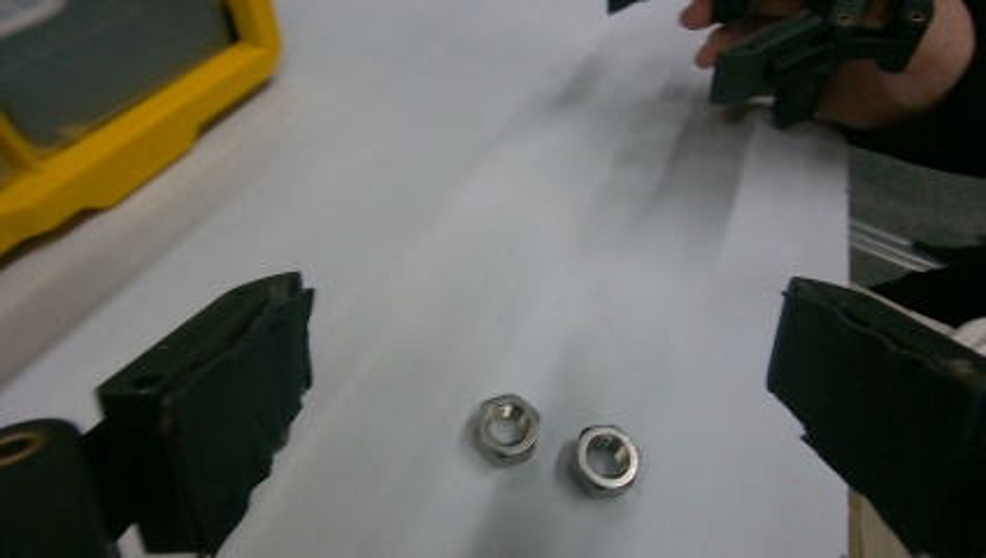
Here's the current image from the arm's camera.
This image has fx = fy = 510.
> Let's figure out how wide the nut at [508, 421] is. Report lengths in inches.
Around 0.8 inches
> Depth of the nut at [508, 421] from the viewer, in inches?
Around 6.9 inches
